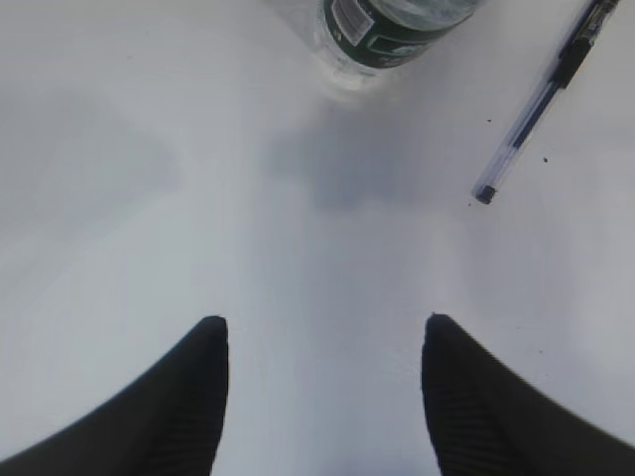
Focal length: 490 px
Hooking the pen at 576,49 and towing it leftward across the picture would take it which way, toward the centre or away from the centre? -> Toward the centre.
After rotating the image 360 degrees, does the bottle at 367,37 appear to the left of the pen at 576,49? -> Yes.
